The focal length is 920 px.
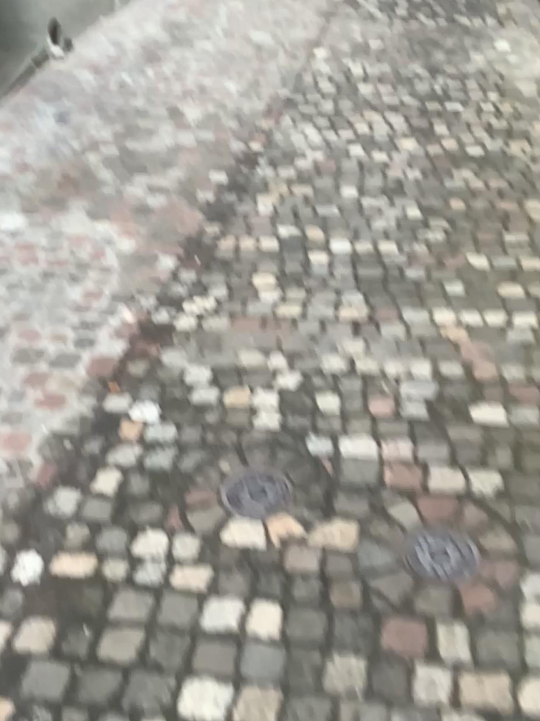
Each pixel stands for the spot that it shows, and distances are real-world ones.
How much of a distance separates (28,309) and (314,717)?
179cm

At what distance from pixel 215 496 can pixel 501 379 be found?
37.4 inches

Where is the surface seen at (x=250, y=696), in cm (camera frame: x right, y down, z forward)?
(-4, 64, 185)

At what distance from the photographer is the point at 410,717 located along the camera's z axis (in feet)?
5.92

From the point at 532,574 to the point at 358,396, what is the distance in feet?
2.51

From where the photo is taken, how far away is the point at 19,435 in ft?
8.47

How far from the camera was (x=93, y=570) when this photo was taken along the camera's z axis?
7.19ft

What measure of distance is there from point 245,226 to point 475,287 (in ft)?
3.19

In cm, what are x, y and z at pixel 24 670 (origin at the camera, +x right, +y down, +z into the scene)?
(-51, 63, 197)

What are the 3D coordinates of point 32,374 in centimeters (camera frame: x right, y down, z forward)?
(-72, 4, 281)

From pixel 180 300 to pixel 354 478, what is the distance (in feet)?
3.37

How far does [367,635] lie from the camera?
202 cm

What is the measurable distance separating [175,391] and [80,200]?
4.85 ft

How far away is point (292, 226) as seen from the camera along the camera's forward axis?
12.0 feet

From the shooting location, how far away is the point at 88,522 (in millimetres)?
2314

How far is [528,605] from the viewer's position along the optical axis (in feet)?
6.77

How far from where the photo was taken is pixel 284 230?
3618 mm

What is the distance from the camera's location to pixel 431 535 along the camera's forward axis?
2.25m
